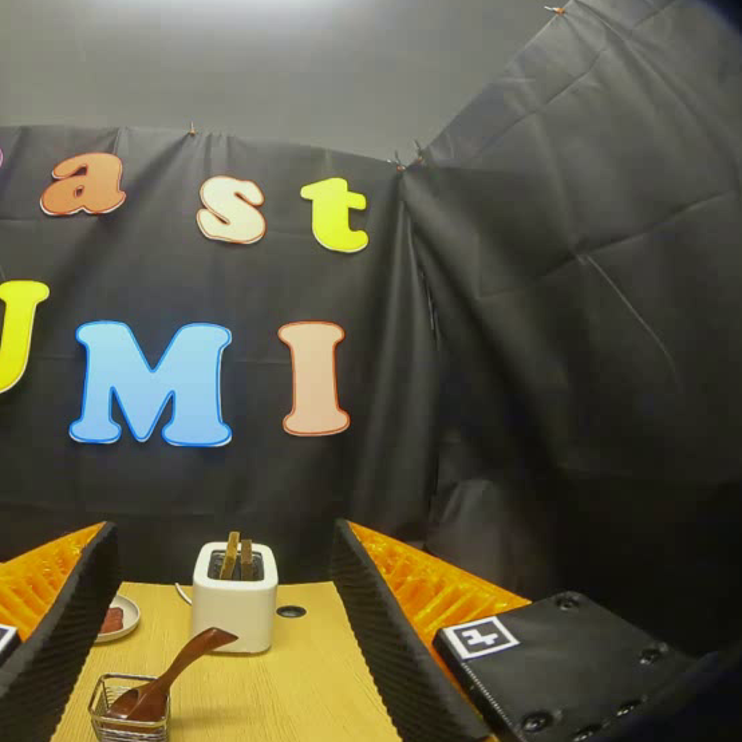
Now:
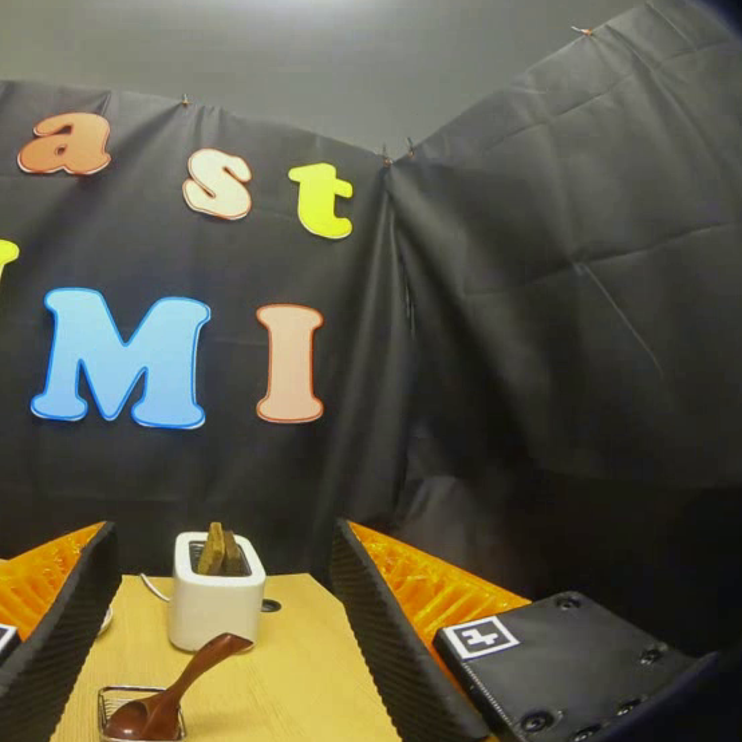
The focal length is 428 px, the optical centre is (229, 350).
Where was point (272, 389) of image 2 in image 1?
[297, 404]
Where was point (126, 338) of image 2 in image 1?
[153, 364]
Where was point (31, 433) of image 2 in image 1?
[71, 456]
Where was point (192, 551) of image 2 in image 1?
[213, 559]
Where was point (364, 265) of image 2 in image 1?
[385, 276]
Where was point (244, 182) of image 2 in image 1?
[256, 206]
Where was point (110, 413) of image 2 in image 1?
[142, 434]
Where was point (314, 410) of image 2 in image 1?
[340, 422]
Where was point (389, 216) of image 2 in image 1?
[405, 223]
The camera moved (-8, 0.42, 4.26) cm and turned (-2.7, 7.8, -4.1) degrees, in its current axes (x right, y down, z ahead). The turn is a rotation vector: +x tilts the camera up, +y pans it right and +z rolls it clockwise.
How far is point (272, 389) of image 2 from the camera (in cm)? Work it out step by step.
In image 1: (297, 404)
Lens distortion: too large to triangulate
Estimated depth ≈ 94.2 cm
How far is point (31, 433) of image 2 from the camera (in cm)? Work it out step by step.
In image 1: (71, 456)
Lens distortion: too large to triangulate
Estimated depth ≈ 78.9 cm
